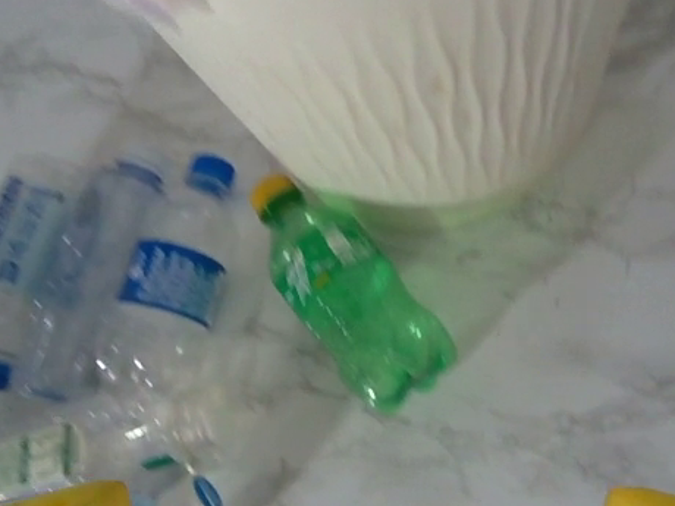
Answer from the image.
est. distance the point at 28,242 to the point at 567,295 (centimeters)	34.2
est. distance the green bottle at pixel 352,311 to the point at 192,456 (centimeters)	12.3
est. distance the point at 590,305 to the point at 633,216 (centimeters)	6.0
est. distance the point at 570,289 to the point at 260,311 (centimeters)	19.3
